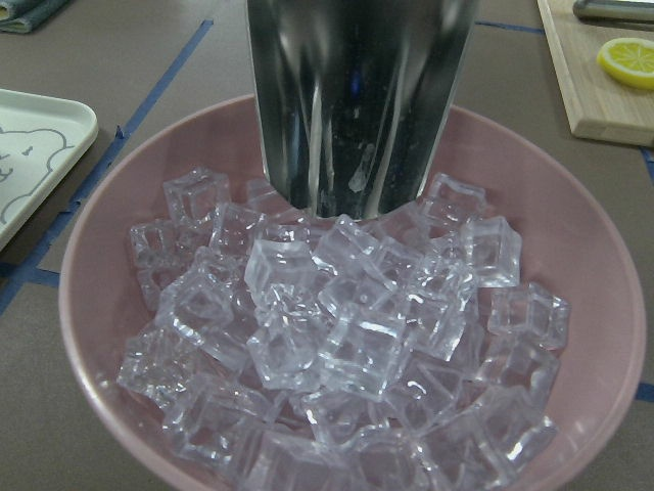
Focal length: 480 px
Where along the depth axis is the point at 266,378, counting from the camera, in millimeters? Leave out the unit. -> 178
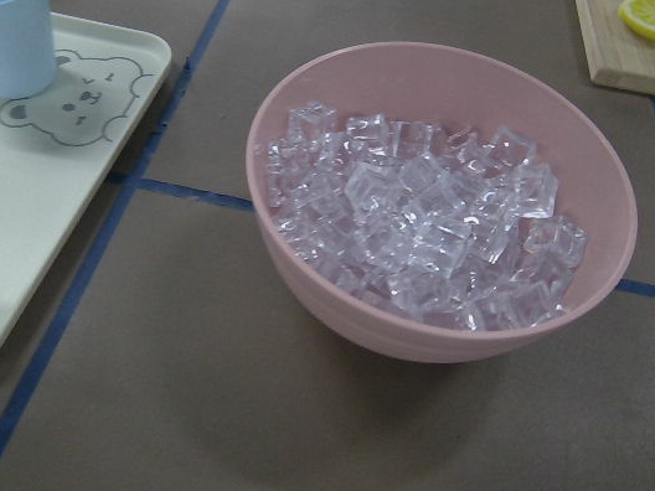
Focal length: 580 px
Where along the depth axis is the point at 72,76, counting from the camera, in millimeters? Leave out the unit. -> 440
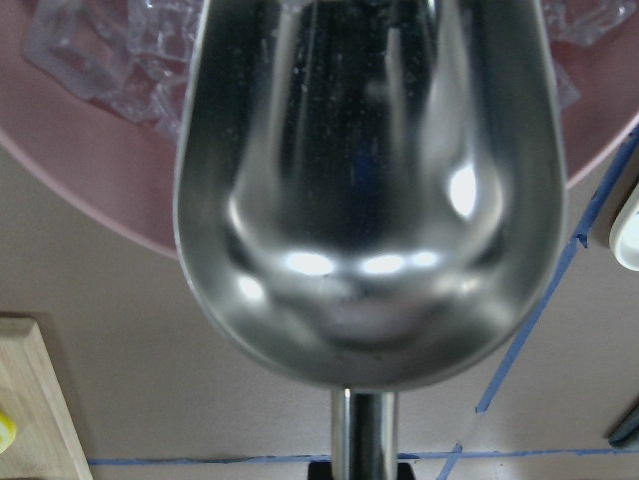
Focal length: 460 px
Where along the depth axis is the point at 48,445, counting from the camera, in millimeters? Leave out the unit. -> 354
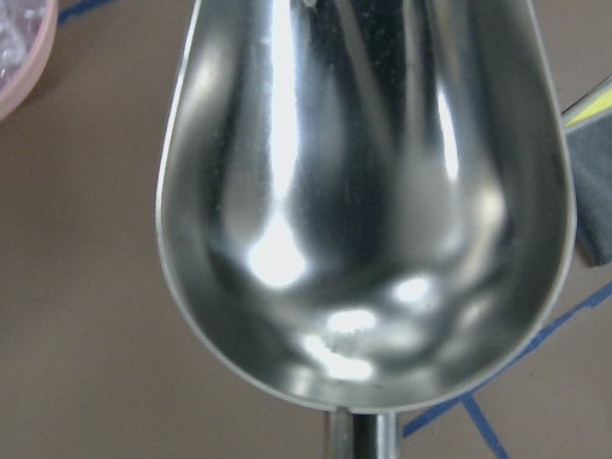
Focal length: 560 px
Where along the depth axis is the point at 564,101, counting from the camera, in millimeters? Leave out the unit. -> 465
